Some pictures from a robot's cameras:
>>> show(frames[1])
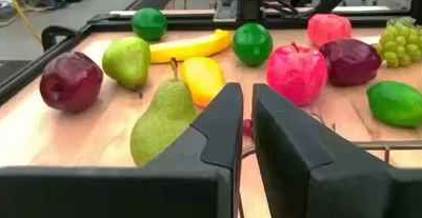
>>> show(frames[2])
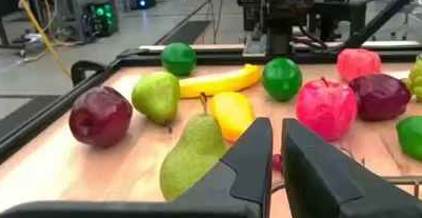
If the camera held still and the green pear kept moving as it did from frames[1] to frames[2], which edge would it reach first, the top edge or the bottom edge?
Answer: the bottom edge
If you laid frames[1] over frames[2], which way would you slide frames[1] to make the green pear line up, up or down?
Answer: down
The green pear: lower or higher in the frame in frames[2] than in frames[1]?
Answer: lower
